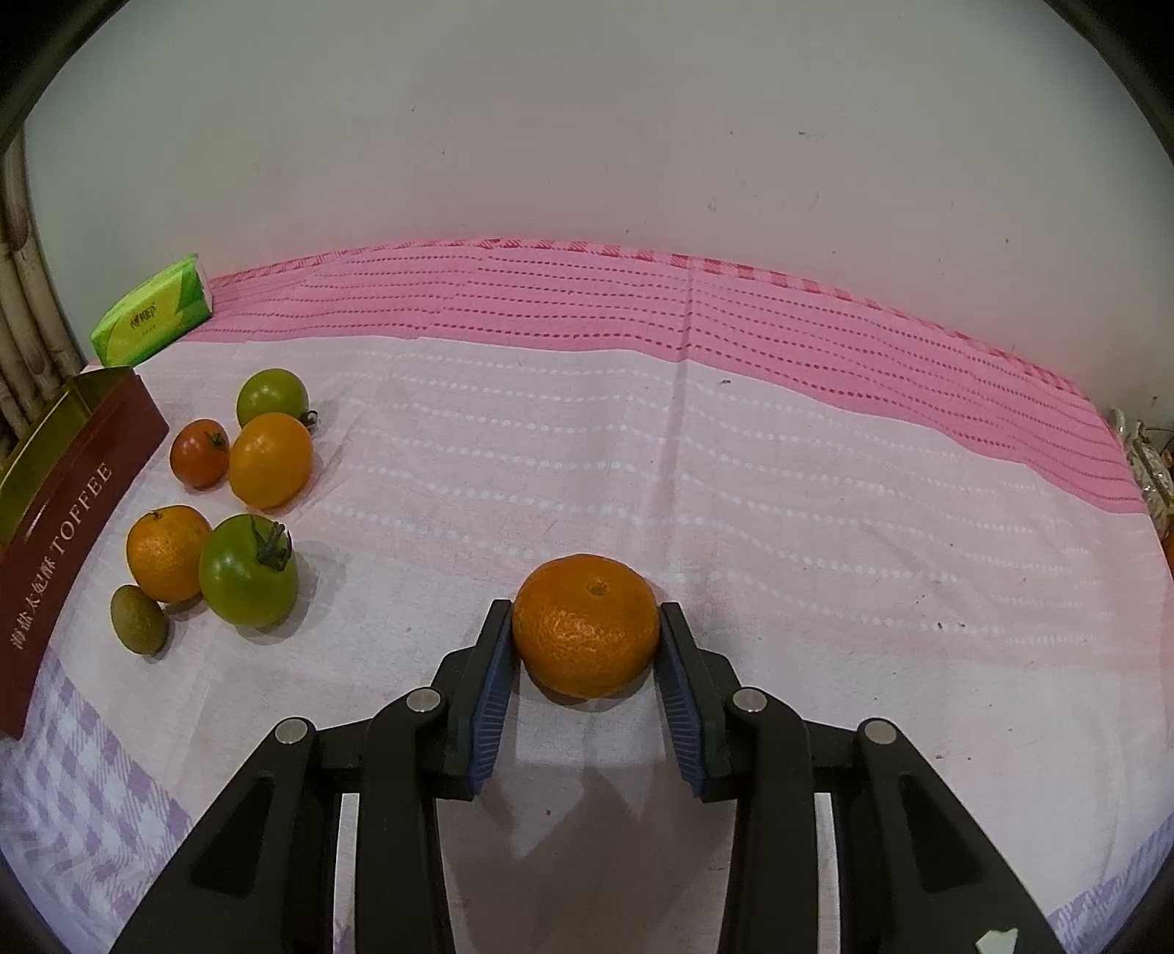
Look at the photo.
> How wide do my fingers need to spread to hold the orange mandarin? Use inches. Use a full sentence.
The orange mandarin measures 1.4 in across.
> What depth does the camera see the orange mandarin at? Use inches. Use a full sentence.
From where the picture was taken, the orange mandarin is about 3.9 in away.
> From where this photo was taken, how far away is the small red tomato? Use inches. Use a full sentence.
The range from the camera to the small red tomato is 5.8 in.
